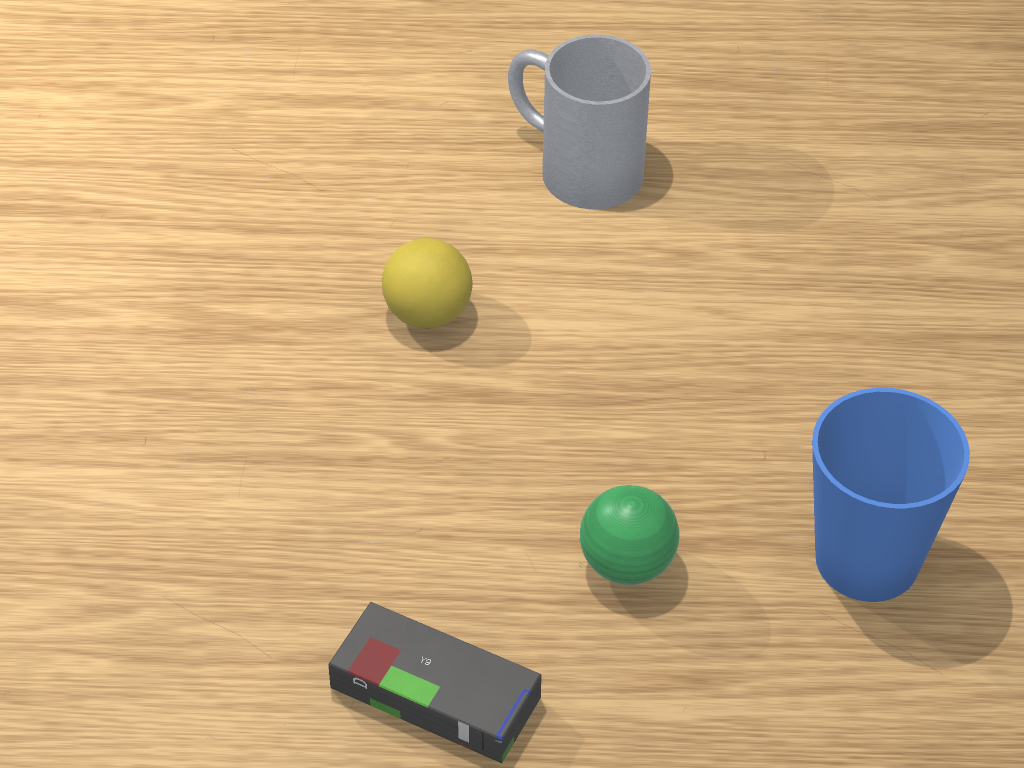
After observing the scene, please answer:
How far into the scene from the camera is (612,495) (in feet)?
4.188

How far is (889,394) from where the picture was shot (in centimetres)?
126.5

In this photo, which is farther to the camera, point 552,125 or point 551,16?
point 551,16

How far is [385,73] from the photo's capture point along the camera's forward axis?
62.68 inches

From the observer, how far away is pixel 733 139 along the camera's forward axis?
1550 millimetres

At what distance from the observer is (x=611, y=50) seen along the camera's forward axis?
1.483 m

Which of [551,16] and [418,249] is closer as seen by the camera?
[418,249]

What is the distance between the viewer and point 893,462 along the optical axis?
4.253 ft

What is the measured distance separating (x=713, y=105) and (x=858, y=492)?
369mm

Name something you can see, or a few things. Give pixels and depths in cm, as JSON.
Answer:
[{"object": "cup", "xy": [884, 467], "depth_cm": 130.1}]

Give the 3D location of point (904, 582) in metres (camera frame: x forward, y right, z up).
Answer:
(1.285, 0.222, -0.113)

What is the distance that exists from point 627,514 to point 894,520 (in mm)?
148

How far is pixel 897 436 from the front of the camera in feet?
4.210

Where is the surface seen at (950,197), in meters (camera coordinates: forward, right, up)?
(1.514, 0.293, 0.124)

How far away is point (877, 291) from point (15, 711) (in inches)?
23.61

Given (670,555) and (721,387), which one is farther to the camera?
(721,387)

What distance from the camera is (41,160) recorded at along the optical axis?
1.531 m

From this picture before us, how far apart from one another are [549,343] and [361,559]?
7.97 inches
